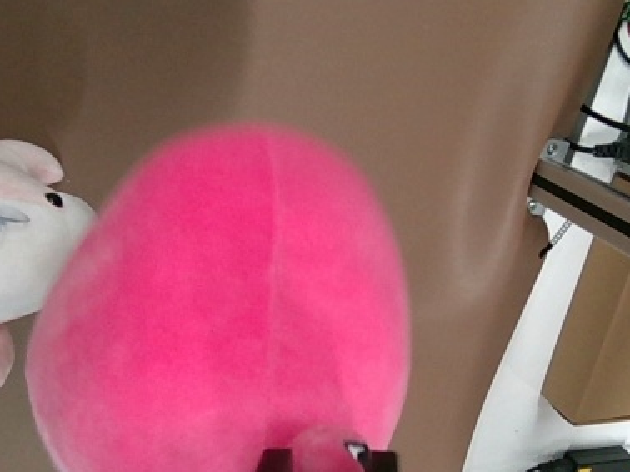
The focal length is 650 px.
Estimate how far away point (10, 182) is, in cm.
38.7
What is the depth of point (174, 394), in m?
0.178
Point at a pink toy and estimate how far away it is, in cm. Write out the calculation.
Position in the image: (224, 322)
Edge pixels: (31, 347), (395, 420)
Size in the image = √((395 - 31)² + (420 - 347)²) = 371 px
True size ≈ 11.5 cm
Depth = focal length · true size / size in the image = 650 · 11.5 / 371 = 20.1 cm
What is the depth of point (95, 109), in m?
0.486
